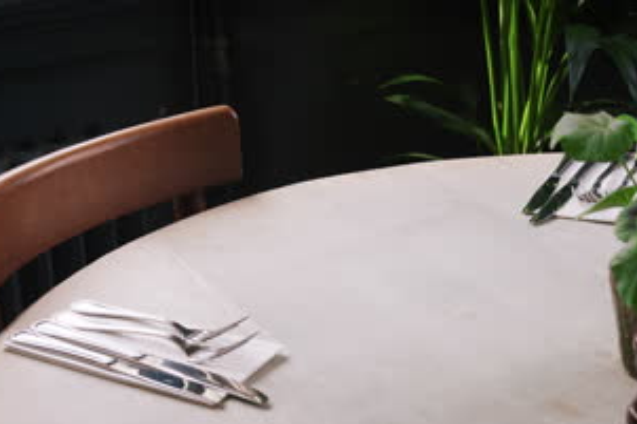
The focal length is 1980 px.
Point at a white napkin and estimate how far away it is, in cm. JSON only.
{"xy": [167, 349], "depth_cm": 162.3}
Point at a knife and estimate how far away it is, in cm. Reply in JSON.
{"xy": [152, 361], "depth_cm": 159.8}
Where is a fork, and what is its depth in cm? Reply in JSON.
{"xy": [157, 332], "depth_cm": 164.1}
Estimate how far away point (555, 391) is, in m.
1.570
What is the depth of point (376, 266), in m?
1.794
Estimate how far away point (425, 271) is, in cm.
178.6
